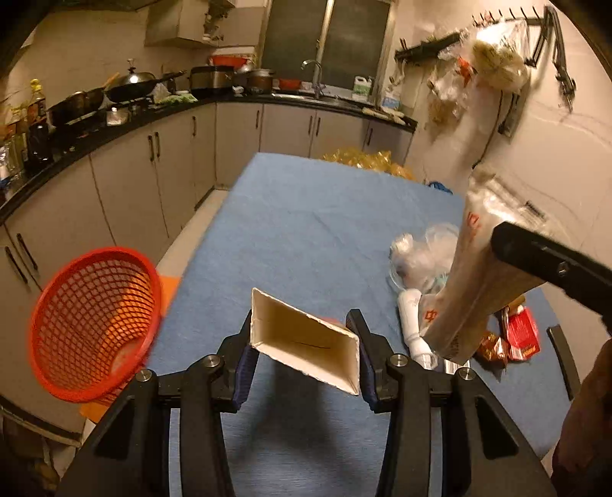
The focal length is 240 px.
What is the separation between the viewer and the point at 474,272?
0.337 ft

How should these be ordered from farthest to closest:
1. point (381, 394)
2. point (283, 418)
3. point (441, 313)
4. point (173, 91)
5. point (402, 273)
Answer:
point (173, 91) > point (402, 273) > point (283, 418) > point (441, 313) > point (381, 394)

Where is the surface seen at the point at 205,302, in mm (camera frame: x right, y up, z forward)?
(-97, -49, 213)

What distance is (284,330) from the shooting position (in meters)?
0.108

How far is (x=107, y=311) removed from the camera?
0.255m

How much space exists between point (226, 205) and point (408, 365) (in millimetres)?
339

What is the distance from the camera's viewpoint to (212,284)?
232mm

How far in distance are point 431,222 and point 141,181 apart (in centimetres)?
109.2

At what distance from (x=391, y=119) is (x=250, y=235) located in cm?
141.2

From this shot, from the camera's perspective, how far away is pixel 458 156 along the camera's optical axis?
88.4 centimetres

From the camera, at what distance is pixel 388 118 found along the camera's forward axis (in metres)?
1.261

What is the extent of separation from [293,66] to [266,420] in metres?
2.317

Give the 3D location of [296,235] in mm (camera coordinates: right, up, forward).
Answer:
(-11, 25, 319)

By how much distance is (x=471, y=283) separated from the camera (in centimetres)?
10.6

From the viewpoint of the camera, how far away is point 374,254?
0.317 meters

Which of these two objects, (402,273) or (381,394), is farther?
(402,273)

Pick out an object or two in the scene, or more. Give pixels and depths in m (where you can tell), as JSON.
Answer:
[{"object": "pale snack bag", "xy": [474, 275], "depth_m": 0.103}, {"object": "red packet", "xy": [522, 334]}]

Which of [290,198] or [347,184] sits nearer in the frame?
[290,198]
